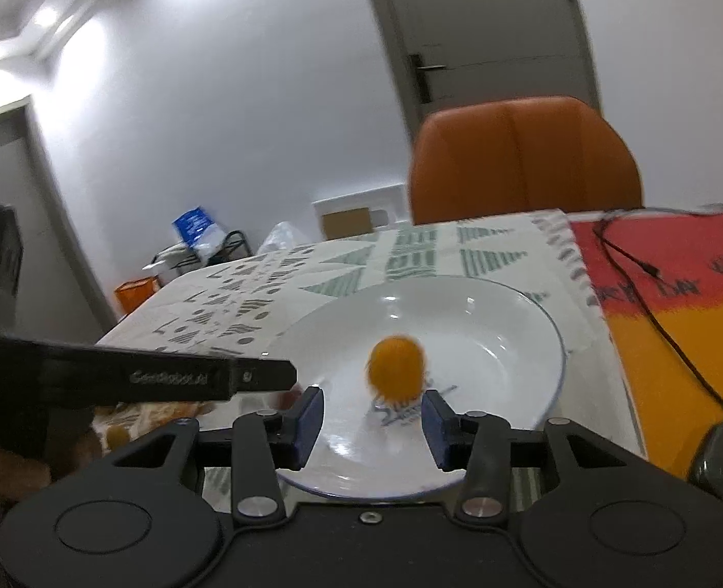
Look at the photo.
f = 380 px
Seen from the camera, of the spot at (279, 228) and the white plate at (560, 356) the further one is the spot at (279, 228).
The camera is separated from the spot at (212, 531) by 1.8 in.
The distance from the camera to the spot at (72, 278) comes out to 89.4 in.
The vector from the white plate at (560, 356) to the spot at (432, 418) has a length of 4.7 in.
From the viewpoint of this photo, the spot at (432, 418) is 4.3 in away.
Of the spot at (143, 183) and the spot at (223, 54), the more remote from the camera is the spot at (143, 183).
